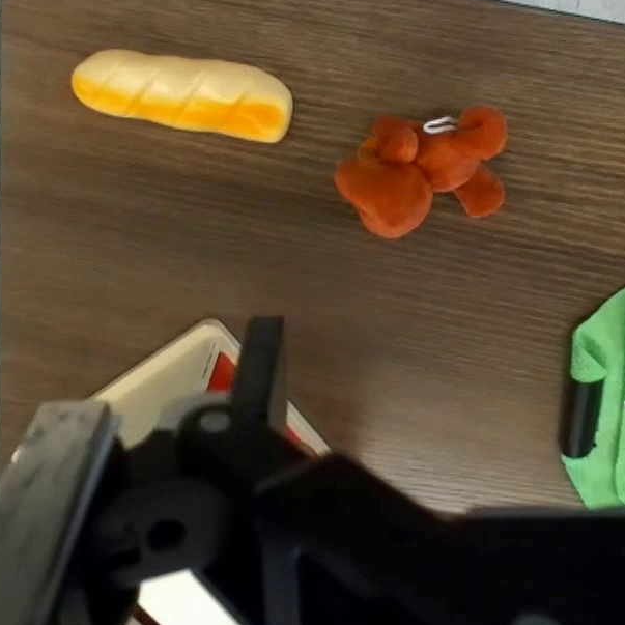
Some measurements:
Input: Could you estimate how far the unmoved orange plush toy is from the camera? A rough figure will do.
Output: Roughly 13 inches.
